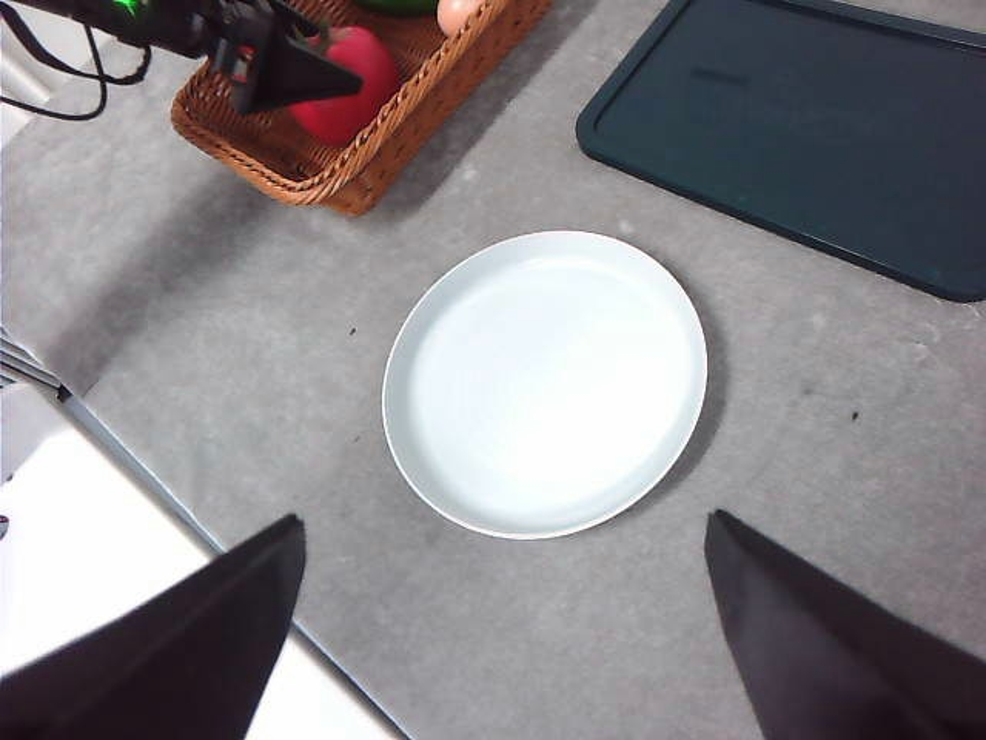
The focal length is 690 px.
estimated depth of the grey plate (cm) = 39.9
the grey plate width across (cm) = 18.6
